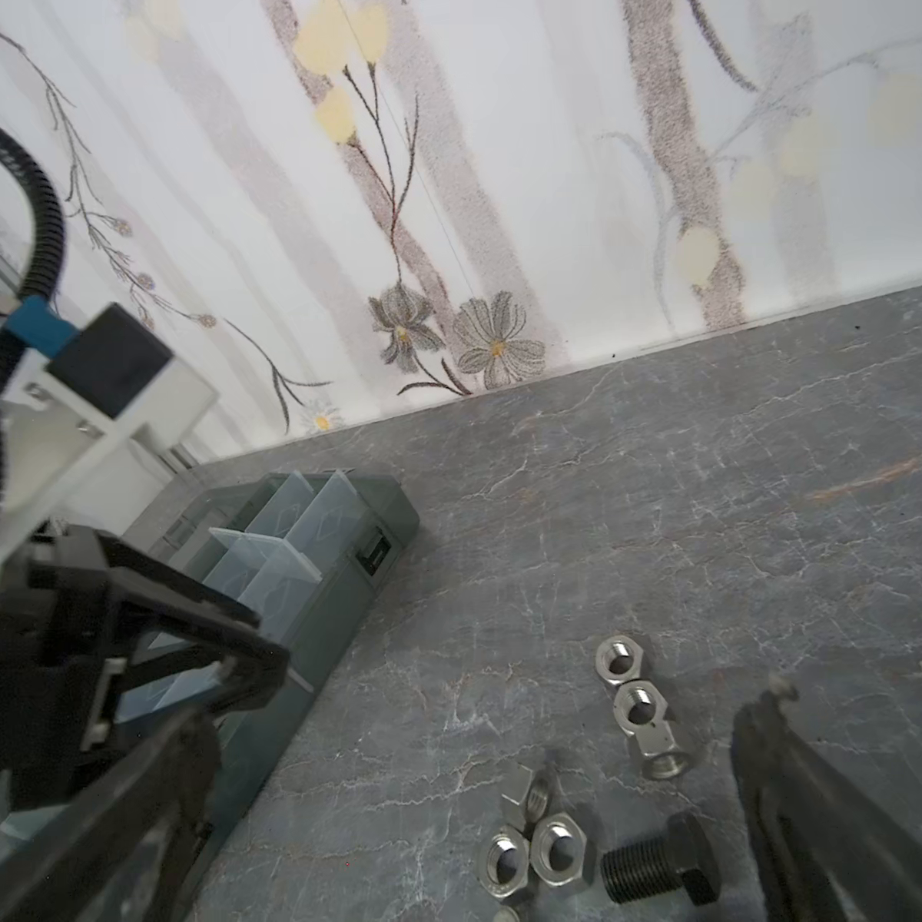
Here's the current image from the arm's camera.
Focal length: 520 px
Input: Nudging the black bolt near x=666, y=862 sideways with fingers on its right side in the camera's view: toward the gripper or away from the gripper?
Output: toward the gripper
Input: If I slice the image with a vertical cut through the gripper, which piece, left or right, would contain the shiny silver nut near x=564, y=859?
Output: right
